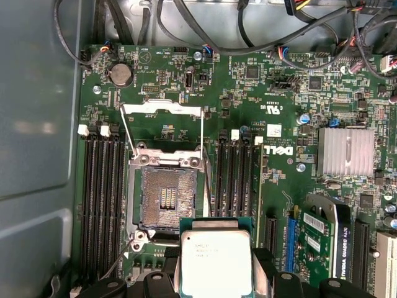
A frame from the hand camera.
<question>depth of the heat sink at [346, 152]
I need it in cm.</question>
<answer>21.2 cm</answer>
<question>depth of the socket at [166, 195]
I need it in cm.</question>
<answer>22.8 cm</answer>
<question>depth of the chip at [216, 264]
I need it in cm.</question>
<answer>13.2 cm</answer>
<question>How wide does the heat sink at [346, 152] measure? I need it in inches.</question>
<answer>1.8 in</answer>
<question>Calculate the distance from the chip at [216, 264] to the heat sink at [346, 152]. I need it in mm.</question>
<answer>156 mm</answer>
